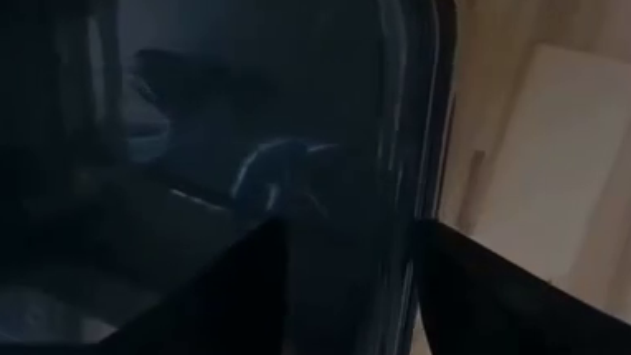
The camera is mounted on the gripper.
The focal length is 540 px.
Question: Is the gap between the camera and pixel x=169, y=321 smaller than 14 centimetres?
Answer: yes

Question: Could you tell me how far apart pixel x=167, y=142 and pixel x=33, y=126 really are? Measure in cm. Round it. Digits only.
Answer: 7

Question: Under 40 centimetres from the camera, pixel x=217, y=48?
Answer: yes

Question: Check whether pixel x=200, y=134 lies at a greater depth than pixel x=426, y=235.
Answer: yes

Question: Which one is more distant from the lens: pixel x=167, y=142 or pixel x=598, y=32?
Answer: pixel x=167, y=142

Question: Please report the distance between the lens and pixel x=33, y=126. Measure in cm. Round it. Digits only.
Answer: 25

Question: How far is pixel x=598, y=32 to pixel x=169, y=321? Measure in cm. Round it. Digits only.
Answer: 19

